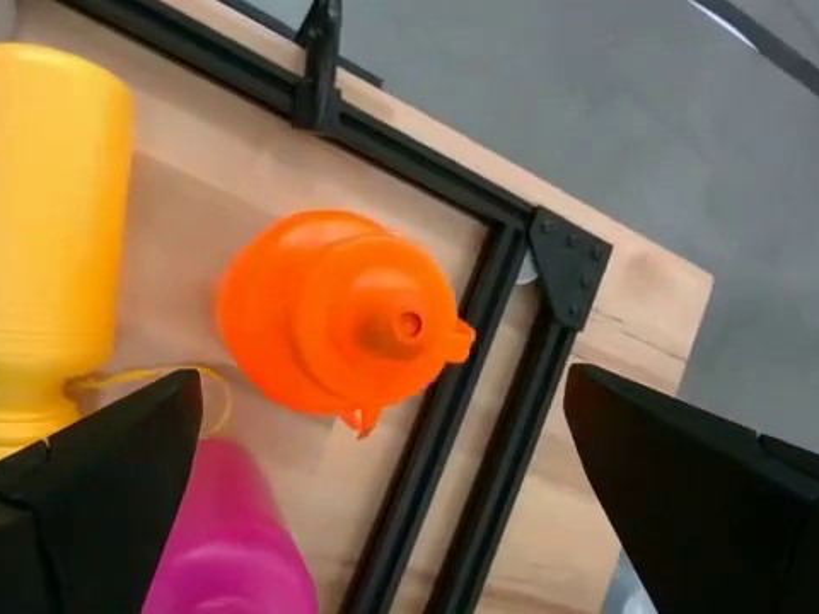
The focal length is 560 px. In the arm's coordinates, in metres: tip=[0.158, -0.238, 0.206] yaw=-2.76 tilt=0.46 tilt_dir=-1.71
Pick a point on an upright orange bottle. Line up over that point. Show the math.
Upright orange bottle: at (347, 333)
Going straight down, the gripper lands at: (355, 381)
Offset right in the image ≈ -0.003 m
Offset up in the image ≈ 0.012 m
Image right, in the arm's axes = (cos(yaw), sin(yaw)) = (cos(-2.76), sin(-2.76)) = (-0.928, -0.372)
Image up, in the arm's axes = (-sin(yaw), cos(yaw)) = (0.372, -0.928)
Move = offset right · image right + offset up · image up = -0.003 · (-0.928, -0.372) + 0.012 · (0.372, -0.928) = (0.007, -0.010) m
New position = tip + move = (0.158, -0.238) + (0.007, -0.010) = (0.165, -0.248) m
Distance to move = √(0.007² + (-0.010)²) = 0.012 m
Lined up before the move (within 0.02 m)? 0.012 < 0.02, so yes
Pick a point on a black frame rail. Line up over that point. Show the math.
Black frame rail: at (435, 418)
Going straight down, the gripper lands at: (355, 381)
Offset right in the image ≈ 0.094 m
Offset up in the image ≈ -0.041 m
Image right, in the arm's axes = (cos(yaw), sin(yaw)) = (cos(-2.76), sin(-2.76)) = (-0.928, -0.372)
Image up, in the arm's axes = (-sin(yaw), cos(yaw)) = (0.372, -0.928)
Move = offset right · image right + offset up · image up = 0.094 · (-0.928, -0.372) + (-0.041) · (0.372, -0.928) = (-0.102, 0.003) m
New position = tip + move = (0.158, -0.238) + (-0.102, 0.003) = (0.056, -0.235) m
Distance to move = √((-0.102)² + 0.003²) = 0.102 m
Lined up before the move (within 0.02 m)? 0.102 ≥ 0.02, so no
